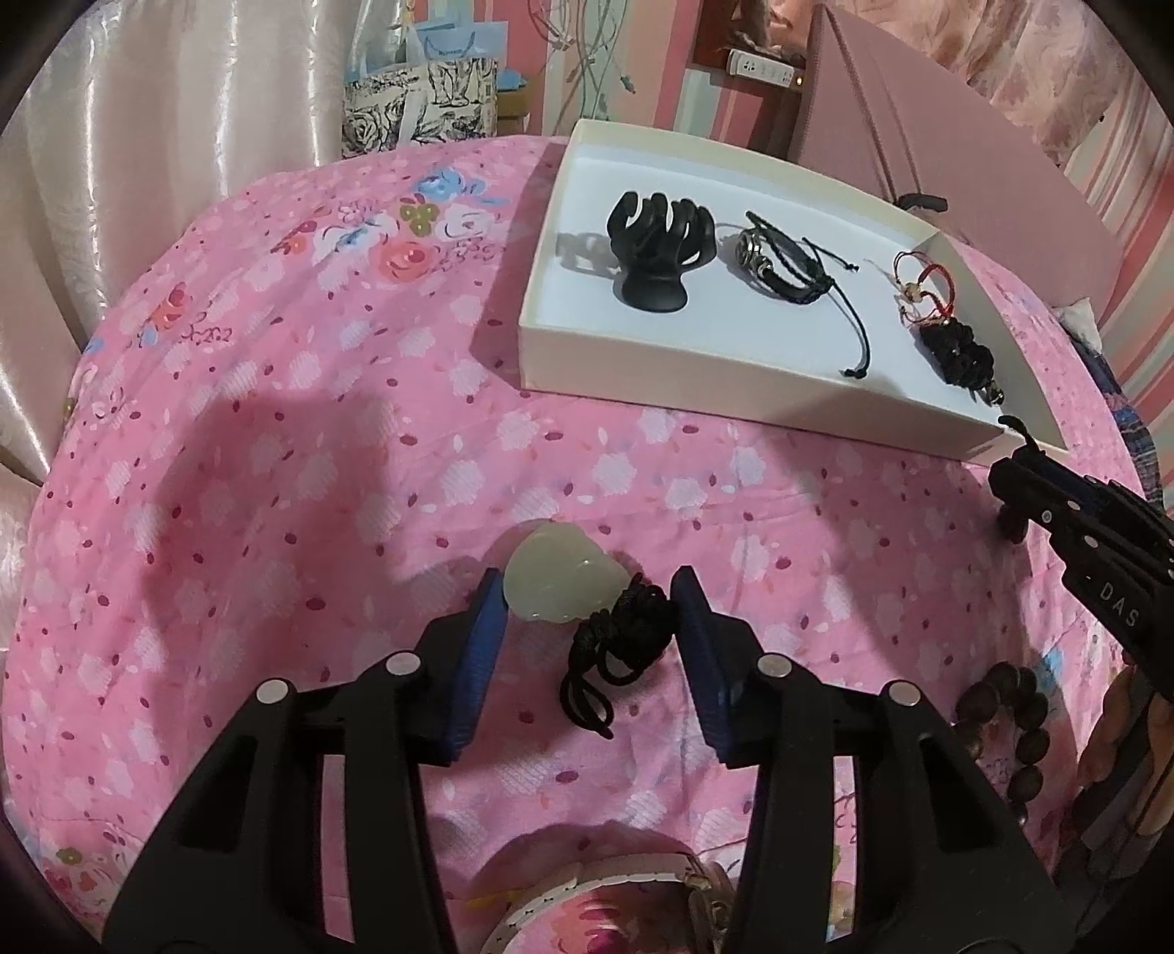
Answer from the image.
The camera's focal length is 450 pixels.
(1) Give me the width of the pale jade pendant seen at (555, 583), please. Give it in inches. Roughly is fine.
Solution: 1in
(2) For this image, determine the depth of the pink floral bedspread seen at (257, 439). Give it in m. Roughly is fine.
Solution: 0.14m
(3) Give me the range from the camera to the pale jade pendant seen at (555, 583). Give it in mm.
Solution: 125mm
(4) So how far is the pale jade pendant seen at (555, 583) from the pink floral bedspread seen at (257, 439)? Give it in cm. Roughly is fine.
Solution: 13cm
